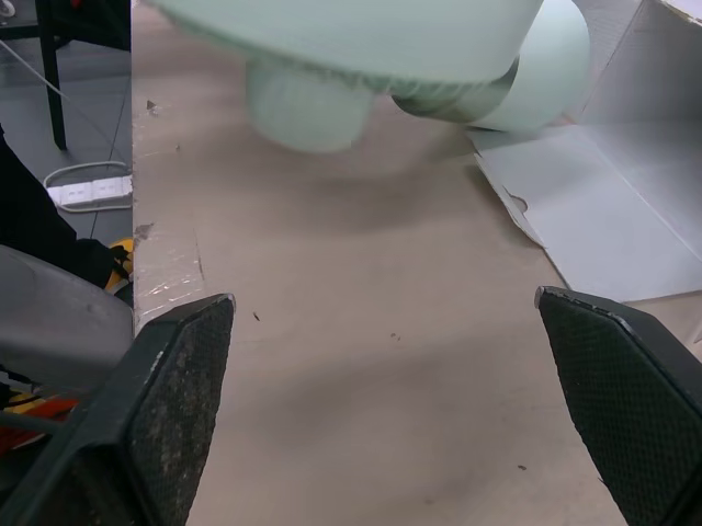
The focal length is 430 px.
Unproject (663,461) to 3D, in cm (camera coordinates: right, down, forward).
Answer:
(4.5, 2.9, 6.1)

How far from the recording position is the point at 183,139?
0.257 m

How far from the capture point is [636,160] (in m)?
0.273

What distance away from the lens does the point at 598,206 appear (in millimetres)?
242

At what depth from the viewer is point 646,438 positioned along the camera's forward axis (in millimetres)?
64

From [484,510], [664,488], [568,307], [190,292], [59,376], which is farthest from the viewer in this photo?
[59,376]

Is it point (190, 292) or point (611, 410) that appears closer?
point (611, 410)

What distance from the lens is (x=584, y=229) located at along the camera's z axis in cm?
23.0

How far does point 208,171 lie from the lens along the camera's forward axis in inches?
9.52

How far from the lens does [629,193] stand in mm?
252

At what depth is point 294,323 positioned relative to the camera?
184 millimetres

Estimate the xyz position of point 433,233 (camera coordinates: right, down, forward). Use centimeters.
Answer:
(4.3, -1.5, 22.2)

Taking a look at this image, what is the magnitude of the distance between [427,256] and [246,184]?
0.106 m

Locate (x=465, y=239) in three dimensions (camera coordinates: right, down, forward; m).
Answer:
(0.059, -0.012, 0.221)

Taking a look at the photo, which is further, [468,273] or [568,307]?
[468,273]

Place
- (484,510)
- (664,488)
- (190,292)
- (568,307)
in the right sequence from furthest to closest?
(190,292) → (484,510) → (568,307) → (664,488)

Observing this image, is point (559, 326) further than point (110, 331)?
No

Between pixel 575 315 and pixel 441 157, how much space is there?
19.2 centimetres

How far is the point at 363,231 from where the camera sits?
0.219 metres

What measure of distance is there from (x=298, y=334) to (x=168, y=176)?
0.124 m

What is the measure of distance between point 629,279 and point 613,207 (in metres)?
0.055

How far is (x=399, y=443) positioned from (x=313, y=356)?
0.047 m

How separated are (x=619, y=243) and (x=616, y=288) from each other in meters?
0.033
